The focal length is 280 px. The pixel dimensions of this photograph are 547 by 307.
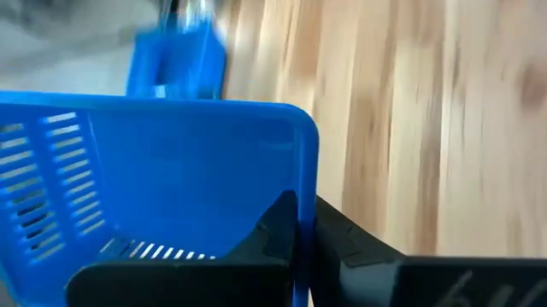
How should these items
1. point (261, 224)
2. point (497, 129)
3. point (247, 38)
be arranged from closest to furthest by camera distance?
point (261, 224) < point (497, 129) < point (247, 38)

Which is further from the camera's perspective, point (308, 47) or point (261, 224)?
point (308, 47)

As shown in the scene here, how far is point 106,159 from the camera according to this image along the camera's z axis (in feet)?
0.576

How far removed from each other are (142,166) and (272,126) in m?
0.088

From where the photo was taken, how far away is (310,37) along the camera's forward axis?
13.65 inches

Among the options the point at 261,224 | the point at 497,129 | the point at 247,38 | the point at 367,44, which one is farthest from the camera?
the point at 247,38

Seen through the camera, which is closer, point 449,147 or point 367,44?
point 449,147

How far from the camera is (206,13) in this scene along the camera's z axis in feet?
1.481

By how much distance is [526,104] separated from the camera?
233mm

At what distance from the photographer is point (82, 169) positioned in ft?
0.561

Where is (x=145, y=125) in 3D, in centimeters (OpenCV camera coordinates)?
(-7.7, -1.8, 16.4)

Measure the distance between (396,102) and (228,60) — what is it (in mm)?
246

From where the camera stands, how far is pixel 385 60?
297 millimetres

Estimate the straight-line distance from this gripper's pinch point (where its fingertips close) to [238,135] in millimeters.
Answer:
62

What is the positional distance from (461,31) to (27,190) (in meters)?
0.365

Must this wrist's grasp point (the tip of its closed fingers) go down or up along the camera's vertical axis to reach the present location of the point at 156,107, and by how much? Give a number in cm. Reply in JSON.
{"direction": "up", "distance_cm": 3.4}

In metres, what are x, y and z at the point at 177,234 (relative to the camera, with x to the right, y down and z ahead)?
(-0.064, 0.052, 0.181)

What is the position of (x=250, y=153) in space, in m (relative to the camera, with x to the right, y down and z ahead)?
(-0.014, -0.001, 0.156)

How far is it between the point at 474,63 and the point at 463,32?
34mm

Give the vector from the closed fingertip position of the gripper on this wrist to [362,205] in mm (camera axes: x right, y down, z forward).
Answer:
(80, 33, 175)

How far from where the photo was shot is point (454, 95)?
0.853ft

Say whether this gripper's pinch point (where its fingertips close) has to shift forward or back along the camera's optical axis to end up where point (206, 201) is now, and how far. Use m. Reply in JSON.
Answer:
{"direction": "forward", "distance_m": 0.061}

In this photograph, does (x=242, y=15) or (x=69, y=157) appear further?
(x=242, y=15)

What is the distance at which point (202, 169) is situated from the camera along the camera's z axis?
16.5 centimetres

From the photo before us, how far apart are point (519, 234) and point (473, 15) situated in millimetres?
203

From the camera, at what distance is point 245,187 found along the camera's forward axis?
0.162m

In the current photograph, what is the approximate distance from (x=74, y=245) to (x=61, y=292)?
2.6 cm
